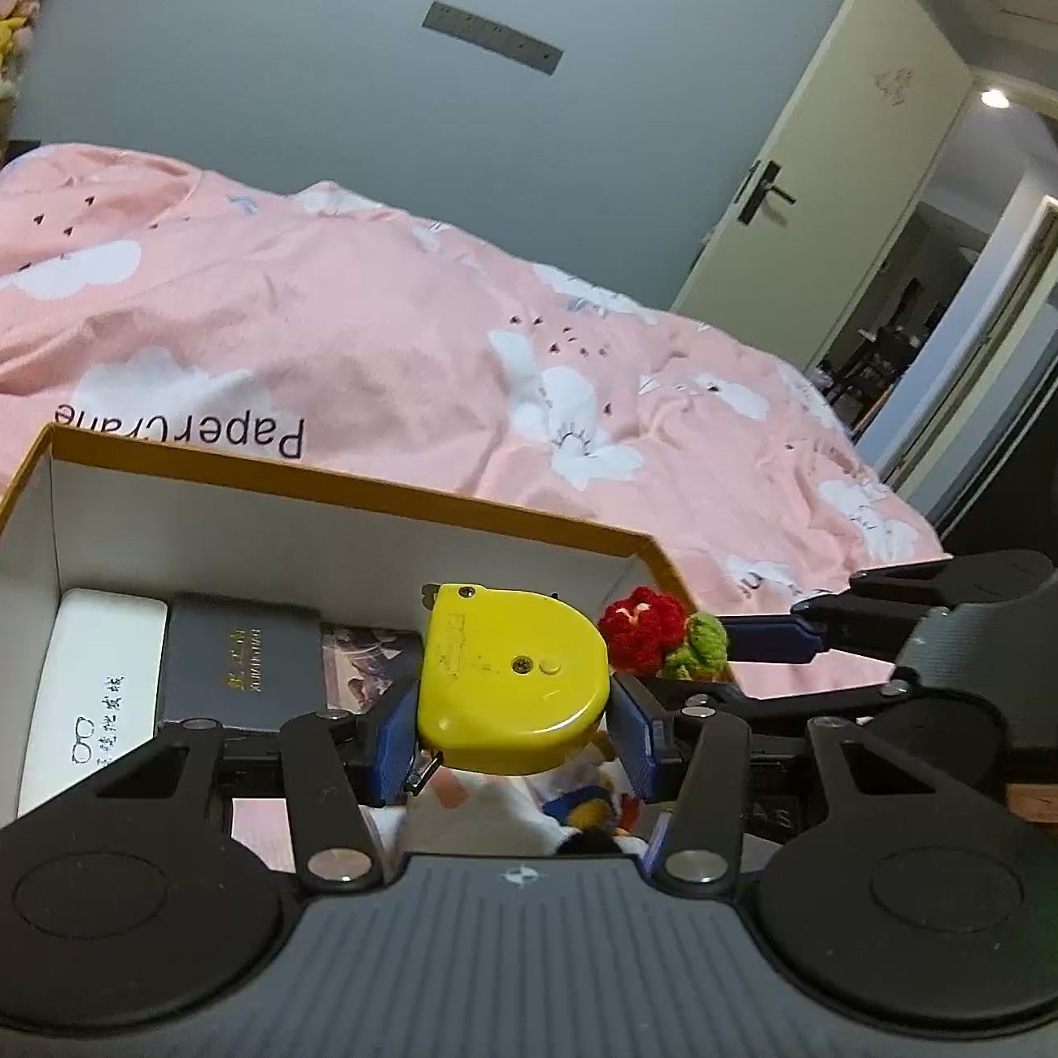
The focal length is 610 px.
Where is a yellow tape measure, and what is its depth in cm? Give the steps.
Pixel: (509, 679)
Endpoints: (420, 676), (608, 687)
Size in the image = √((608 − 420)² + (687 − 676)²) = 188 px
Actual size ≈ 4.5 cm
Distance = focal length × actual size ÷ size in the image = 610 × 4.5 ÷ 188 = 14.6 cm
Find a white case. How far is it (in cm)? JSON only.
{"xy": [89, 692], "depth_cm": 19.4}
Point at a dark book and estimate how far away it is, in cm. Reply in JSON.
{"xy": [238, 660], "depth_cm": 24.0}
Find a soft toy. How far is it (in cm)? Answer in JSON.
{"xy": [583, 801], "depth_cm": 23.4}
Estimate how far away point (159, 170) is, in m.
0.604
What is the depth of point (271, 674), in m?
0.244
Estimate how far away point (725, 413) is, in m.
0.838
